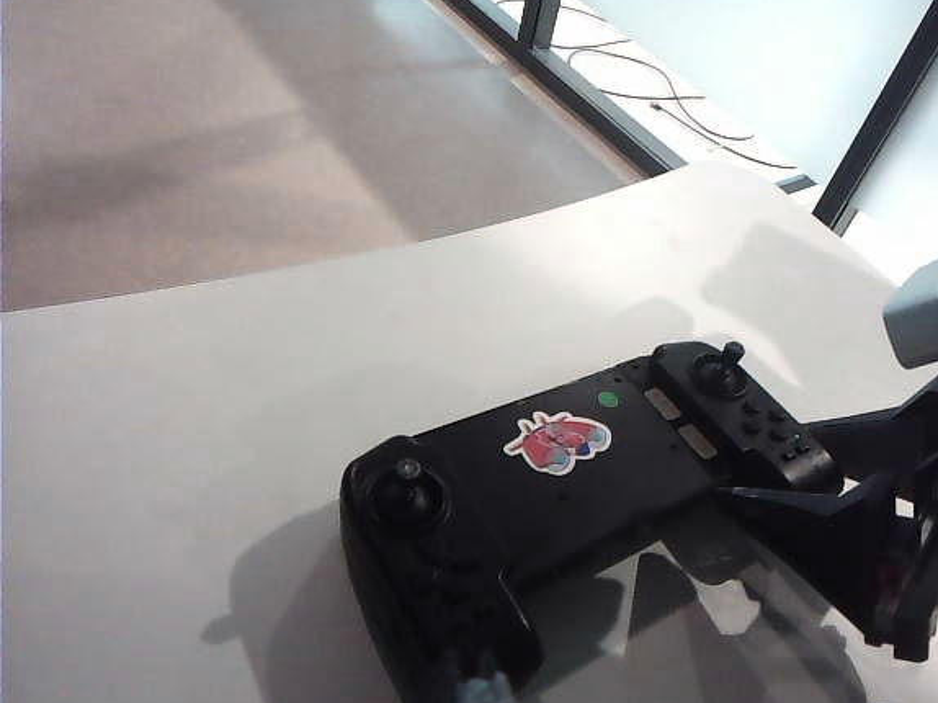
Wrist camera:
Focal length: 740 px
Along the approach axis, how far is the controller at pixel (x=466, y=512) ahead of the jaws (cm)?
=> 16.0
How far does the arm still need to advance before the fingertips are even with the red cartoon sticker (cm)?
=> 21.4
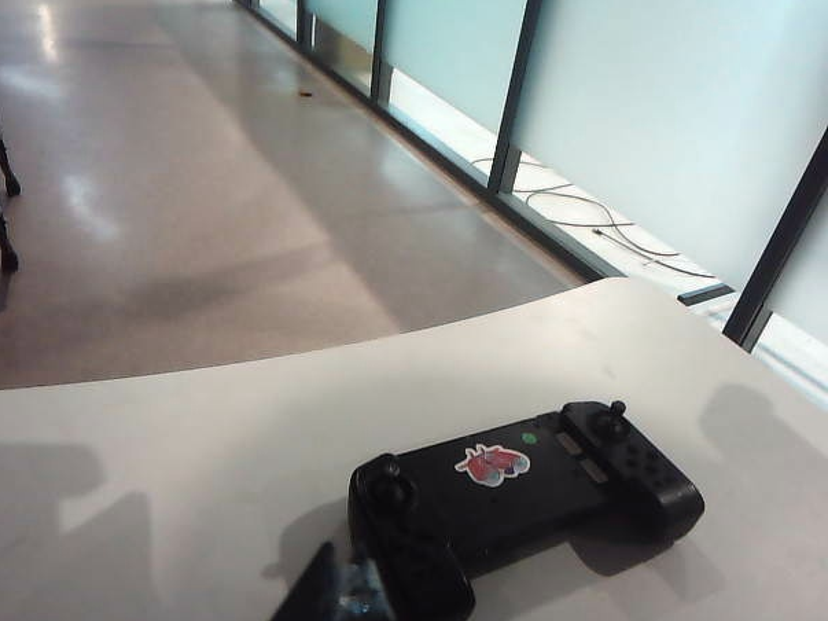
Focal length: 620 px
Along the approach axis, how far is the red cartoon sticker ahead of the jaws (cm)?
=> 25.2
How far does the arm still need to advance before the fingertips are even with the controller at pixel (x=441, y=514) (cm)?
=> 20.1
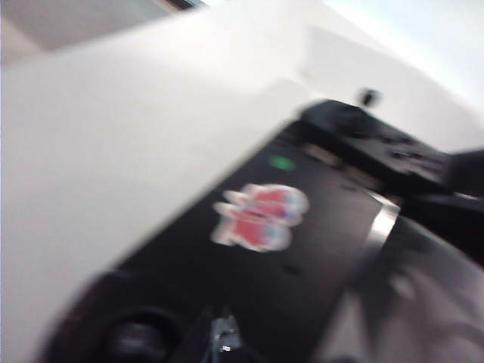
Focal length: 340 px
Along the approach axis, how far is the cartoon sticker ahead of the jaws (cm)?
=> 6.8
